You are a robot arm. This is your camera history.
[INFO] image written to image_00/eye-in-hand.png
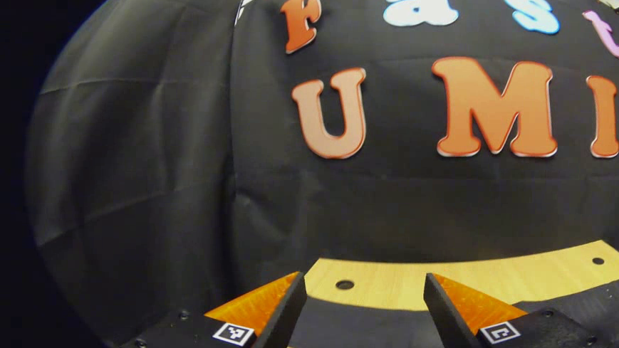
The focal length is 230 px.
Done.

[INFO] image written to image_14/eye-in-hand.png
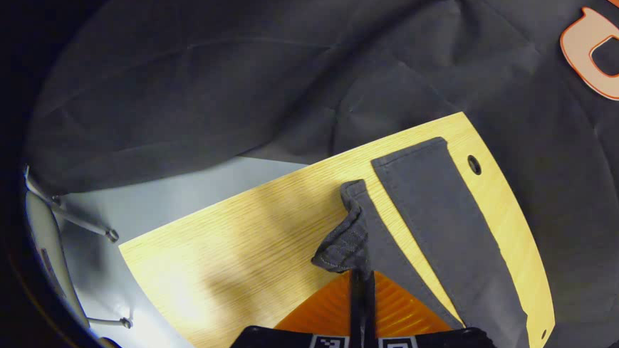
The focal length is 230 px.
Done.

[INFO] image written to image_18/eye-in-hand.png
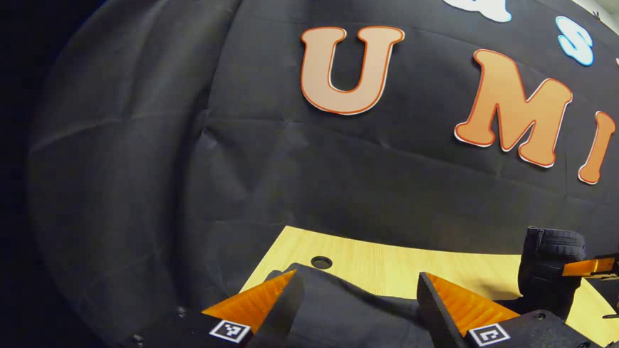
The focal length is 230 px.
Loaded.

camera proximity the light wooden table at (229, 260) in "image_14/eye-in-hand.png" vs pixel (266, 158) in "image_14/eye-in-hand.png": light wooden table at (229, 260) in "image_14/eye-in-hand.png"
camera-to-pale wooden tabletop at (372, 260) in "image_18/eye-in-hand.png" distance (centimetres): 57.5
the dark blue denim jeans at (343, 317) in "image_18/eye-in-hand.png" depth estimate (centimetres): 36.7
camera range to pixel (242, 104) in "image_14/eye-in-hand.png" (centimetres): 66.9
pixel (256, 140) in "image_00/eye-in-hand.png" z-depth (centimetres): 82.1
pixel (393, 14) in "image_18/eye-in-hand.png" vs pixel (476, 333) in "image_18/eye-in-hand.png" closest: pixel (476, 333) in "image_18/eye-in-hand.png"
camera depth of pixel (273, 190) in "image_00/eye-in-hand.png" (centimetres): 84.7
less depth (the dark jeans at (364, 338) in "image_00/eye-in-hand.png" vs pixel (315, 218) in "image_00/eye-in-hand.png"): dark jeans at (364, 338) in "image_00/eye-in-hand.png"
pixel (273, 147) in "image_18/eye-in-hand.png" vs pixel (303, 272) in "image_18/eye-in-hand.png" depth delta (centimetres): 24.3
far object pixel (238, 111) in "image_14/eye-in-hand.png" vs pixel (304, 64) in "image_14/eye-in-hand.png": pixel (238, 111) in "image_14/eye-in-hand.png"
